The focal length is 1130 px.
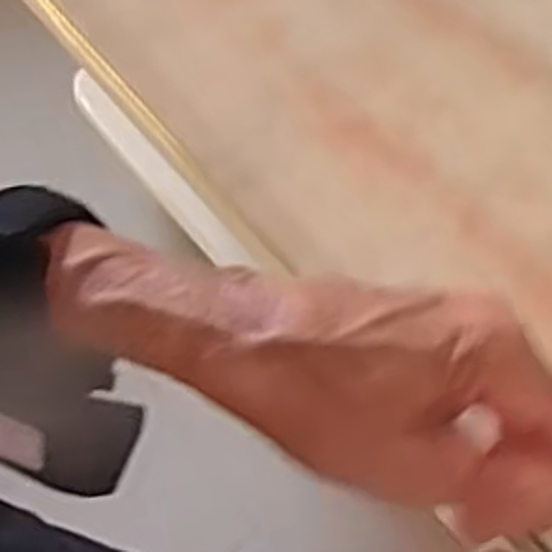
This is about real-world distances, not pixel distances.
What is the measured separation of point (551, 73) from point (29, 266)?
10.63 inches

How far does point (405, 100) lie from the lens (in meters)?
0.512

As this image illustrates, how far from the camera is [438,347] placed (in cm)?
30.7

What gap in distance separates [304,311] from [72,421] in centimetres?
10.5

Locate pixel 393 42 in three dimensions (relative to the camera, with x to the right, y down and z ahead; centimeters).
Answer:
(5.5, -10.9, 51.9)

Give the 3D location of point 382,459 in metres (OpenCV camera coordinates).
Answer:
(0.029, 0.049, 0.307)

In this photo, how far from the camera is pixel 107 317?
328 millimetres

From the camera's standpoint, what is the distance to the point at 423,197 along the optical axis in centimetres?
50.3

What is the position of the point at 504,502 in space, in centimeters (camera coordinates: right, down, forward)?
(6.3, 6.3, 31.4)

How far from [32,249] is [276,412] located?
0.286 feet

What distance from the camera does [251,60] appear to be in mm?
536

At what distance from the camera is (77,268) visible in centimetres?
33.7

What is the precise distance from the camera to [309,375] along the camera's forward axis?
0.308m

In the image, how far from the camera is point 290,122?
0.524 metres

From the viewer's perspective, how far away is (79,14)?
559mm

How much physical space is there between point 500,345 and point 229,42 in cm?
28.0

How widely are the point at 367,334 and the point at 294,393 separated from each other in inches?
1.00

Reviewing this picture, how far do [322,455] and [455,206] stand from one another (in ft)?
0.706
